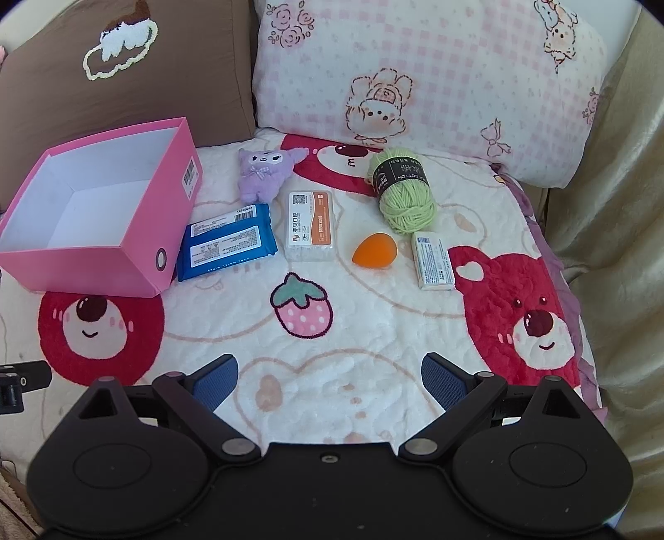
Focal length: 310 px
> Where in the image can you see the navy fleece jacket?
not in view
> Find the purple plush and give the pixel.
(x=266, y=175)
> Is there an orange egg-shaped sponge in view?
yes
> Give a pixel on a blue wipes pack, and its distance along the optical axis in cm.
(x=226, y=241), 35.8cm
